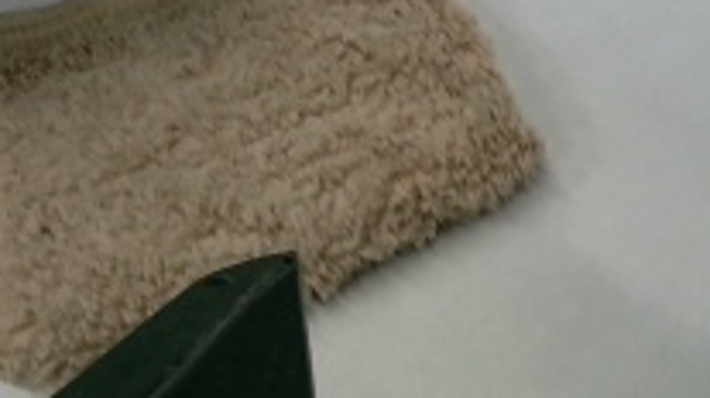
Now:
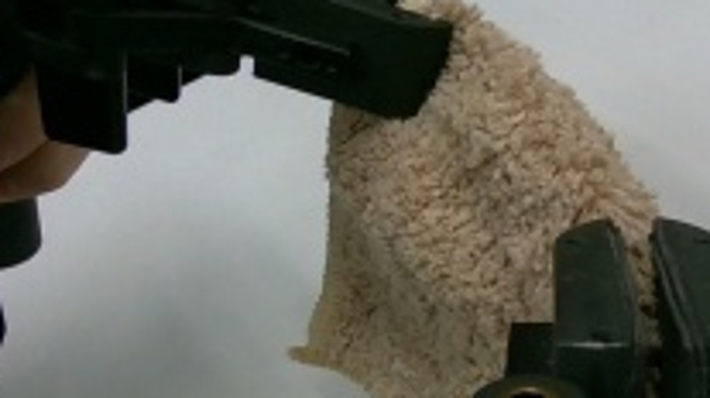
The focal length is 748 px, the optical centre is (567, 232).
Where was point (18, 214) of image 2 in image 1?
out of view
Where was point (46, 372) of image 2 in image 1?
out of view
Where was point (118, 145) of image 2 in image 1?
moved
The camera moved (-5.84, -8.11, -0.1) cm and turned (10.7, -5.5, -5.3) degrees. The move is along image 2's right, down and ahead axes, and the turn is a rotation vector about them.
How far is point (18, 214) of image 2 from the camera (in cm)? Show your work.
Match in image 1: out of view, so can't triangulate
Depth by eye ≈ 20.2 cm
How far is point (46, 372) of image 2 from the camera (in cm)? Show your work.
Match in image 1: out of view, so can't triangulate
Depth by eye ≈ 29.6 cm
